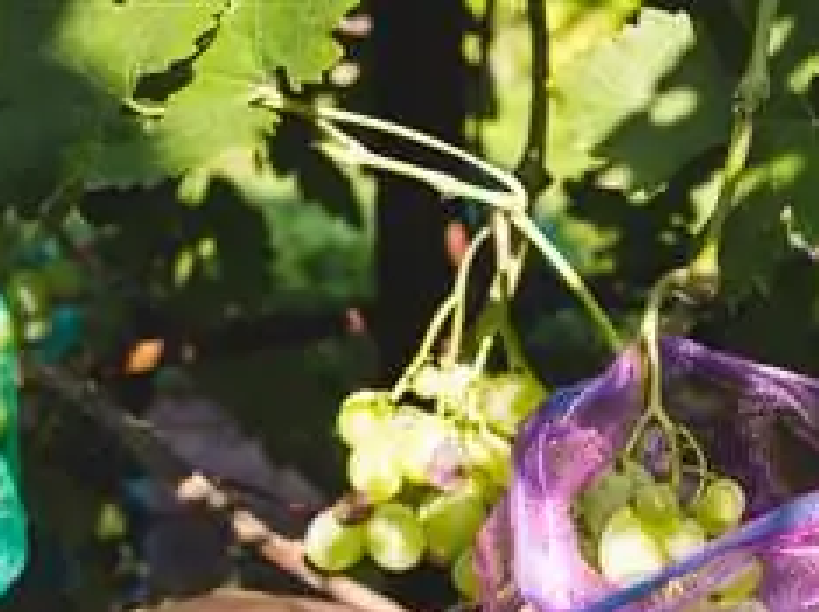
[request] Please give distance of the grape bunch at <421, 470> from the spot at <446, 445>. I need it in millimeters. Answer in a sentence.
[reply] A straight line from the grape bunch at <421, 470> to the spot at <446, 445> would be 11 mm long.
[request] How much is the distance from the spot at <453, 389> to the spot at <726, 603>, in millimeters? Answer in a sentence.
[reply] The distance from the spot at <453, 389> to the spot at <726, 603> is 173 mm.
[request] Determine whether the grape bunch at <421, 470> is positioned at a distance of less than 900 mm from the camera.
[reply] nope
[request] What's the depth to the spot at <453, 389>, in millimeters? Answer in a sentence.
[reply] In camera coordinates, the spot at <453, 389> has a depth of 1182 mm.
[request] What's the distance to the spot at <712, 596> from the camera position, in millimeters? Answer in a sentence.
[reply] The distance from the camera to the spot at <712, 596> is 1047 mm.
